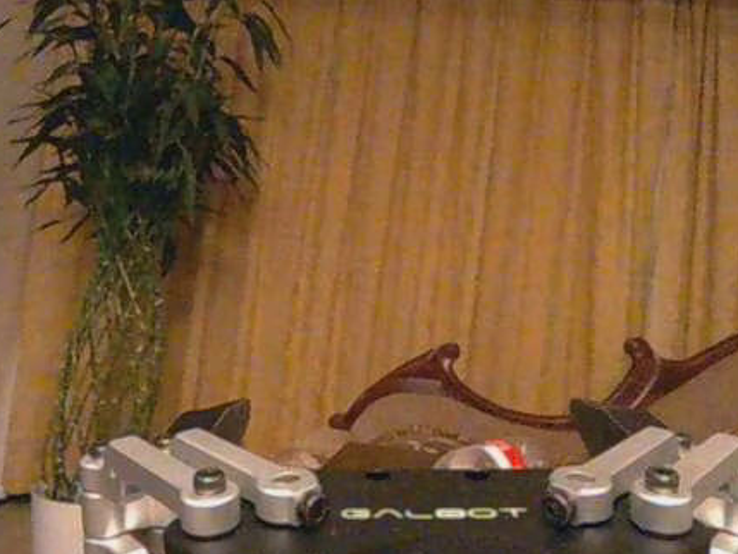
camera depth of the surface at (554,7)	2.60 m
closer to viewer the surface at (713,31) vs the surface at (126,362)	the surface at (126,362)
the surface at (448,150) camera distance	2.62 m
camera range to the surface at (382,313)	2.63 m
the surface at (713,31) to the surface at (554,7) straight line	0.60 m
